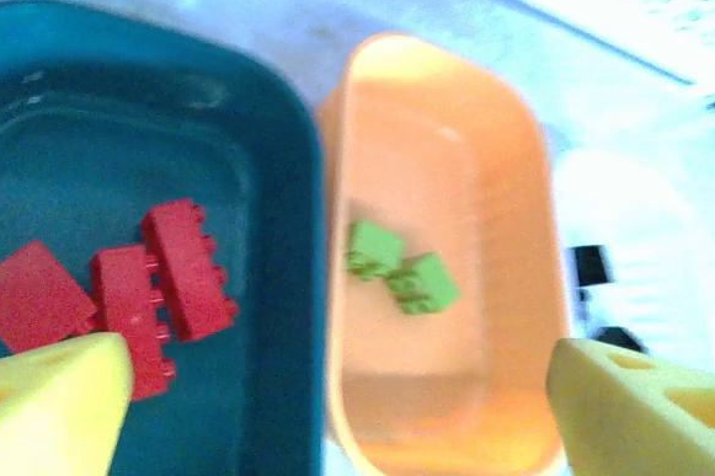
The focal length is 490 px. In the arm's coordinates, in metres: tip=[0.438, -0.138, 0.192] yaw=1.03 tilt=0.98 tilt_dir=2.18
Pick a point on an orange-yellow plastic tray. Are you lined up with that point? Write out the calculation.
Orange-yellow plastic tray: pixel (515, 169)
Spot straight below the gripper: (167, 374)
Offset right in the picture ≈ 0.217 m
Offset up in the picture ≈ 0.141 m
Picture right, in the arm's axes = (cos(yaw), sin(yaw)) = (cos(1.03), sin(1.03)) = (0.515, 0.857)
Picture up, in the arm's axes = (-sin(yaw), cos(yaw)) = (-0.857, 0.515)
Move = offset right × picture right + offset up × picture up = 0.217 × (0.515, 0.857) + 0.141 × (-0.857, 0.515) = (-0.009, 0.259) m
Target = tip + move = (0.438, -0.138) + (-0.009, 0.259) = (0.429, 0.121) m
Distance to move = √((-0.009)² + 0.259²) = 0.259 m
Lined up (within 0.02 m)? 0.259 ≥ 0.02, so no
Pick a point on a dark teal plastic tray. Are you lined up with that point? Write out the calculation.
Dark teal plastic tray: pixel (276, 206)
Spot straight below the gripper: (167, 374)
Offset right in the picture ≈ 0.046 m
Offset up in the picture ≈ 0.086 m
Picture right, in the arm's axes = (cos(yaw), sin(yaw)) = (cos(1.03), sin(1.03)) = (0.515, 0.857)
Picture up, in the arm's axes = (-sin(yaw), cos(yaw)) = (-0.857, 0.515)
Move = offset right × picture right + offset up × picture up = 0.046 × (0.515, 0.857) + 0.086 × (-0.857, 0.515) = (-0.050, 0.084) m
Target = tip + move = (0.438, -0.138) + (-0.050, 0.084) = (0.388, -0.054) m
Distance to move = √((-0.050)² + 0.084²) = 0.098 m
Lined up (within 0.02 m)? 0.098 ≥ 0.02, so no
